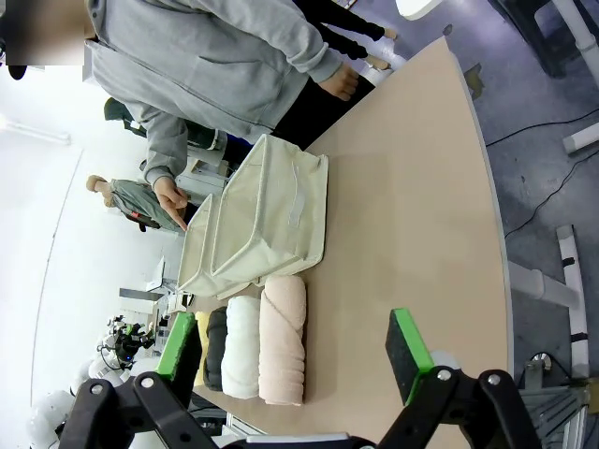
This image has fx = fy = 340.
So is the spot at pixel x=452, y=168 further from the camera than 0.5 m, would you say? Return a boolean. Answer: False
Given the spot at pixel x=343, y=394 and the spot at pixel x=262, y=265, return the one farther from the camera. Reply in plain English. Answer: As for the spot at pixel x=343, y=394 and the spot at pixel x=262, y=265, the farther away is the spot at pixel x=262, y=265.
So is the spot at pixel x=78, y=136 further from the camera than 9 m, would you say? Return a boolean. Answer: False
